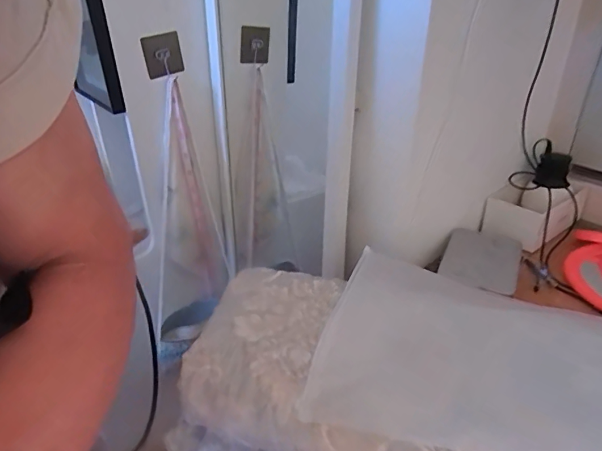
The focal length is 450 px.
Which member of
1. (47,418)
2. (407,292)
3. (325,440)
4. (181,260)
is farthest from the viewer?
(181,260)

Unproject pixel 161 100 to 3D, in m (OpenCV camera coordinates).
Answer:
(-0.233, -0.209, 0.752)

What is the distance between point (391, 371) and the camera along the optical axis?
399 millimetres

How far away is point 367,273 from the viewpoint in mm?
546

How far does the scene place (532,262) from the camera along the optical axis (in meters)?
0.675

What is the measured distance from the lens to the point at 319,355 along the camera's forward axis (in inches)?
16.67

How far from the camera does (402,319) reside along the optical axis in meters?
0.468

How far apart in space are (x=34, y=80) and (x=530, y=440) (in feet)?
1.270

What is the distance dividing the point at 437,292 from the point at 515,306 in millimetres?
82

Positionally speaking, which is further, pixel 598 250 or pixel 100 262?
pixel 598 250

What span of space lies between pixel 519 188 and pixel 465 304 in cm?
37.7

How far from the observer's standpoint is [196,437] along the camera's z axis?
45.6 centimetres

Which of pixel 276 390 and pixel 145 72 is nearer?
pixel 276 390

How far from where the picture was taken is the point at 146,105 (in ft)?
2.453

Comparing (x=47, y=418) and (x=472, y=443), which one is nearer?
(x=47, y=418)

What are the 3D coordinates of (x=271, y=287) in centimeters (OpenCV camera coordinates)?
(-3.4, 7.1, 51.2)

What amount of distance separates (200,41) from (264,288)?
48.4 centimetres

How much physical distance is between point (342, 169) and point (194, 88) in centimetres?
31.5

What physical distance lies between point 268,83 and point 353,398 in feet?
2.083

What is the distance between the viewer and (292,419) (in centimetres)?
37.8

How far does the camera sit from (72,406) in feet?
0.757

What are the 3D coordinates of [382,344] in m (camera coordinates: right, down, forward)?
(0.079, 0.115, 0.433)

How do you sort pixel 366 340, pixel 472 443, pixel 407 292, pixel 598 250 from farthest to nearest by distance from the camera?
1. pixel 598 250
2. pixel 407 292
3. pixel 366 340
4. pixel 472 443
